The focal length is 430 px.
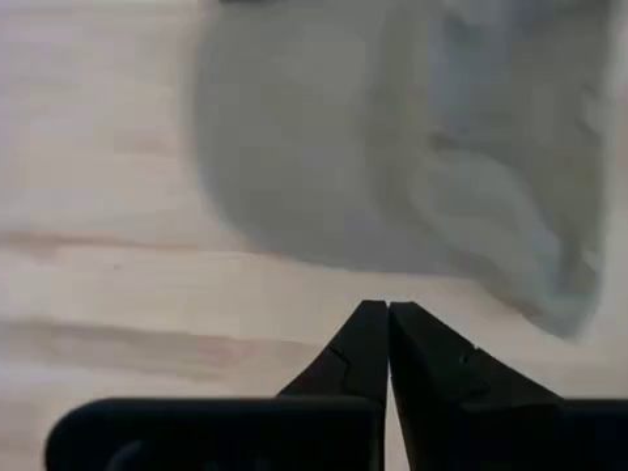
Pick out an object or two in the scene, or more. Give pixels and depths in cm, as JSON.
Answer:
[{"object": "tan hat", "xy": [410, 144], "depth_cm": 23.4}]

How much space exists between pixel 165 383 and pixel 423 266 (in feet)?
0.534

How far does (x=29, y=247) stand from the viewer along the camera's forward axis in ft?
0.786

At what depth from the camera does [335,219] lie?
0.781 ft

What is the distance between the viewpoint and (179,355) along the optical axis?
247mm

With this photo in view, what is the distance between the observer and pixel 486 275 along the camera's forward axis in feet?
0.794

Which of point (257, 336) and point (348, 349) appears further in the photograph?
point (257, 336)

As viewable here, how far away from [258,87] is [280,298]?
0.117m

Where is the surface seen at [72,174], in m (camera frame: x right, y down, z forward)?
(-0.128, -0.032, 0.235)

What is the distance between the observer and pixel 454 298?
244 mm

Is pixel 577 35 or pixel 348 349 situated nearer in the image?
pixel 348 349

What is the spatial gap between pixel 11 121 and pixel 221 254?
128 mm

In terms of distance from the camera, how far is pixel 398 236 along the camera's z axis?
0.239 meters

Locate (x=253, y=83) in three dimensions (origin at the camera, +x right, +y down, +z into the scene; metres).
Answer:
(-0.032, -0.081, 0.230)

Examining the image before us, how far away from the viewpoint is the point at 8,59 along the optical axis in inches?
9.01

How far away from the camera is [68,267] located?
9.49 inches

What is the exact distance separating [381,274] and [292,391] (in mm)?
185
